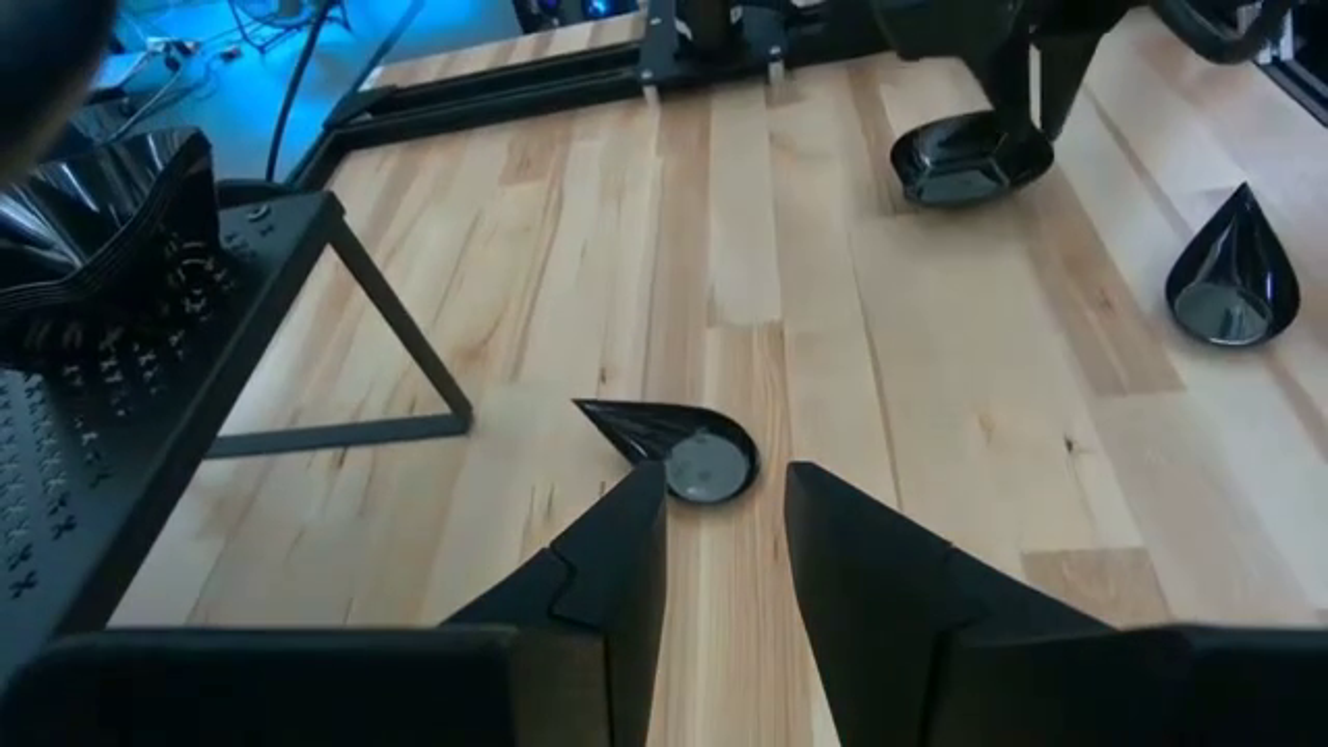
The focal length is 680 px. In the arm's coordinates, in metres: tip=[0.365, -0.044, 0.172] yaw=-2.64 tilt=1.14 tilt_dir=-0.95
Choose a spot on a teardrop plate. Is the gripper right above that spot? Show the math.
Teardrop plate: pixel (675, 445)
Where the gripper would land: below the picture
Gap right in the picture: about -0.047 m
Gap up in the picture: about 0.142 m
Picture right, in the arm's axes = (cos(yaw), sin(yaw)) = (cos(-2.64), sin(-2.64)) = (-0.877, -0.481)
Picture up, in the arm's axes = (-sin(yaw), cos(yaw)) = (0.481, -0.877)
Move = gap right * picture right + gap up * picture up = -0.047 * (-0.877, -0.481) + 0.142 * (0.481, -0.877) = (0.110, -0.102) m
Goal = tip + move = (0.365, -0.044) + (0.110, -0.102) = (0.475, -0.146) m
Length of the move = sqrt(0.110^2 + (-0.102)^2) = 0.150 m
Lined up (within 0.02 m)? 0.150 >= 0.02, so no
